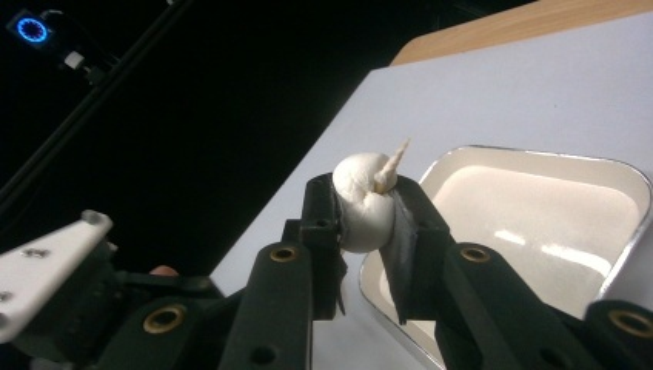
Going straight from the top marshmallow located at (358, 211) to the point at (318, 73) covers 1022 mm.
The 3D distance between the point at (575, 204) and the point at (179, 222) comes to 997 mm.
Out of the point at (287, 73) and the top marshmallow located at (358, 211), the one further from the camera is the point at (287, 73).
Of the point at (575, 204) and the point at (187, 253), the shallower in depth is the point at (575, 204).
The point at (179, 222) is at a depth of 999 mm.
